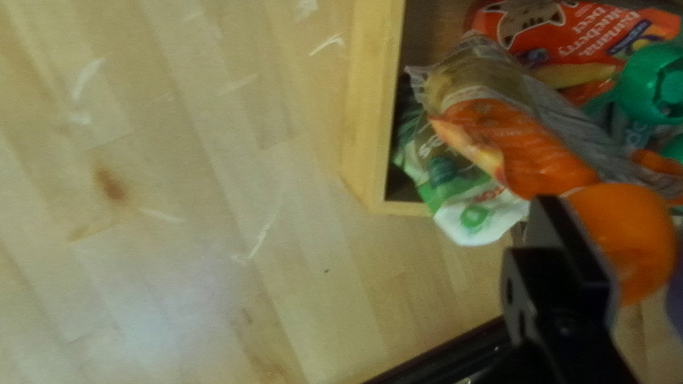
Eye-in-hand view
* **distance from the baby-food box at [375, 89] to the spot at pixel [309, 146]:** 0.063 m.
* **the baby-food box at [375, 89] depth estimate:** 0.338 m.
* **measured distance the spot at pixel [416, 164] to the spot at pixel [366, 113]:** 0.048 m.
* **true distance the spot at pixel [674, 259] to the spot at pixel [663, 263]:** 0.005 m.
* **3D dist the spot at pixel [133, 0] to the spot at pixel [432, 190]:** 0.171 m.
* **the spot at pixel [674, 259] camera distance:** 0.156 m.
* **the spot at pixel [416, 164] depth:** 0.315 m.
